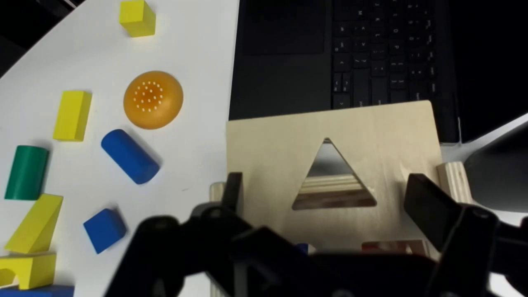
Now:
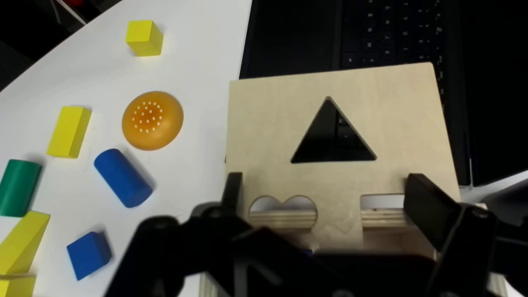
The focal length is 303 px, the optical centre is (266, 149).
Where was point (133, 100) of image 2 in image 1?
[132, 81]
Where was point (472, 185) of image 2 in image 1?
[460, 141]
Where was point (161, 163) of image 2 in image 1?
[165, 141]
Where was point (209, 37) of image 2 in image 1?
[202, 13]
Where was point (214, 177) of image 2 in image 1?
[218, 150]
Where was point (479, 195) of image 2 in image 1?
[468, 151]
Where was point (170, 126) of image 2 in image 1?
[171, 104]
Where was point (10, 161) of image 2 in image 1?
[18, 147]
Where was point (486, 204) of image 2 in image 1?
[474, 158]
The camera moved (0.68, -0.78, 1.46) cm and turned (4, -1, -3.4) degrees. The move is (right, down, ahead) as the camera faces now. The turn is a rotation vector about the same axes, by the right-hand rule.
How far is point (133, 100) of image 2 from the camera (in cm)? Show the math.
In image 1: (132, 81)
Lens distortion: small
Corrected for the turn = (132, 81) rotated by (-4, 1, 3.4) degrees = (144, 96)
Parallax in x = 144 - 133 = 11 px
Pixels from centre = 144 - 266 = -122 px
Depth = (focal length · move right - pixels from centre · move ahead) / parallax = (303 · 0.68 - (-122) · 1.46) / 11 = (206.04 - (-178.12)) / 11 = 384.16 / 11 = 34.9 cm
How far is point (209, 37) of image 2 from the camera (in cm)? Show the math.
In image 1: (202, 13)
Lens distortion: small
Corrected for the turn = (202, 13) rotated by (-4, 1, 3.4) degrees = (217, 35)
Parallax in x = 217 - 209 = 8 px, too small to triangulate
Estimated depth ≈ 37.1 cm
